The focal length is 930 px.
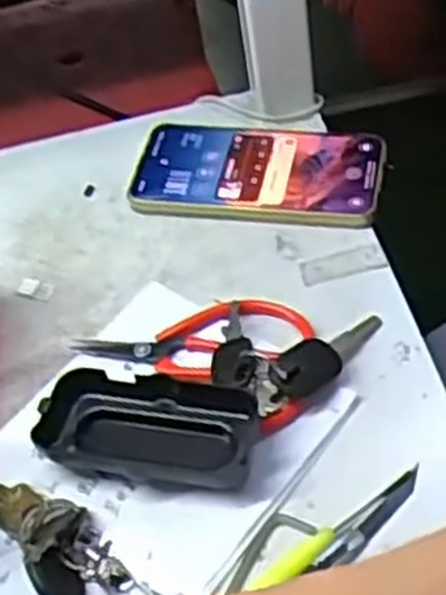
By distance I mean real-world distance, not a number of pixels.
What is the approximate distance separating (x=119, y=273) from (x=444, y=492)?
242mm

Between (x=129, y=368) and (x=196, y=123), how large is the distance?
223 mm

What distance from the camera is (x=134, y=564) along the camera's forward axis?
45.1 centimetres

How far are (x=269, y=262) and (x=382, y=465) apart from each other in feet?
0.50

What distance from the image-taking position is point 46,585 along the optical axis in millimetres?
431

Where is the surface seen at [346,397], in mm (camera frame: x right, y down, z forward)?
(66, 53, 490)

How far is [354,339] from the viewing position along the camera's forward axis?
0.51m

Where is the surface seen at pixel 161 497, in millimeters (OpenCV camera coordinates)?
(-30, 100, 469)

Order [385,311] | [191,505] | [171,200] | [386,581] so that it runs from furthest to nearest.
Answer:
[171,200], [385,311], [191,505], [386,581]

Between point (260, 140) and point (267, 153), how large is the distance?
0.01m

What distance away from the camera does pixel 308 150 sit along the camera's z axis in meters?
0.61

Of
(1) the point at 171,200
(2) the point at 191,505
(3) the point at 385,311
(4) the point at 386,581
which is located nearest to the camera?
(4) the point at 386,581

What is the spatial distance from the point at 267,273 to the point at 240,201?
0.06m

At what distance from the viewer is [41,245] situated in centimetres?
60.3

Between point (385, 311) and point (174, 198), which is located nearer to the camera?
point (385, 311)

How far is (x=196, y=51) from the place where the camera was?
1100 millimetres

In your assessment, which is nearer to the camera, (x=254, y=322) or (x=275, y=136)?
(x=254, y=322)

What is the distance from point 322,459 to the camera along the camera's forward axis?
46.9cm

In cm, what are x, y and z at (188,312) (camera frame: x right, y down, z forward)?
(-2.0, 0.9, 54.7)

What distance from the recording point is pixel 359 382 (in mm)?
496

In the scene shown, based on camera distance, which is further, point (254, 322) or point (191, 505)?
point (254, 322)

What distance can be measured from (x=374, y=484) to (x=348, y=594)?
0.798 ft

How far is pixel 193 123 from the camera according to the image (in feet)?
2.19
